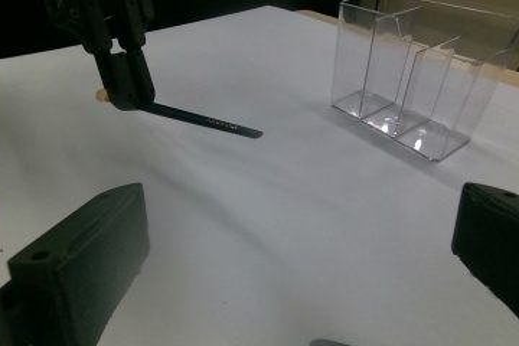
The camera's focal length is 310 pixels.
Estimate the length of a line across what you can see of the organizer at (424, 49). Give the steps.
True span ≈ 13.1 cm
Edges: (335, 60), (492, 92)
Span in pixels = √((492 - 335)² + (92 - 60)²) = 160 px
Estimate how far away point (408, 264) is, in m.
0.185
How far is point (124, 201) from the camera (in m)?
0.075
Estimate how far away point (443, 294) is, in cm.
17.0
